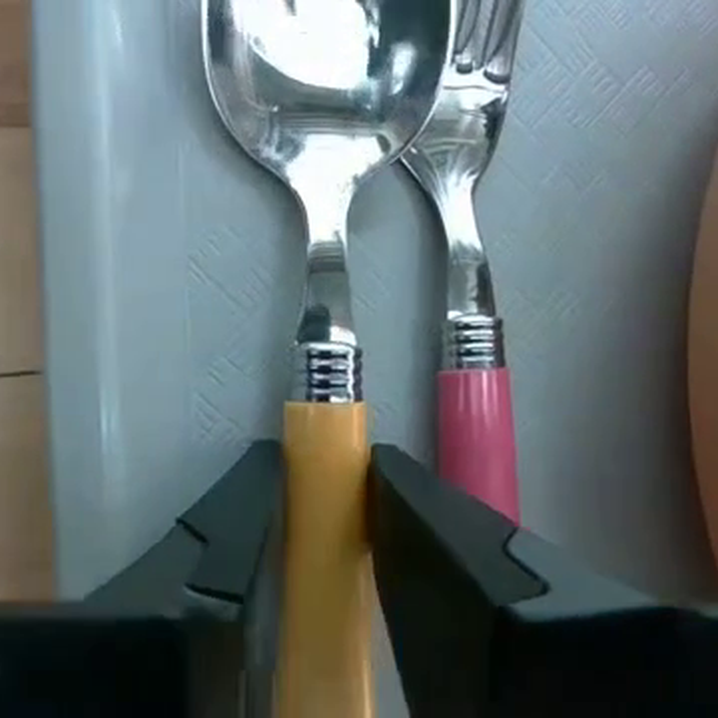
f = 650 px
Input: Would the spoon at column 322, row 66 have to shift right in the image to move horizontally toward the fork at column 449, row 152?
Output: yes
Input: Seen from the camera, is the motion left or right when the hand shifts sideways from where the spoon at column 322, row 66 is to where the fork at column 449, row 152 is?
Output: right
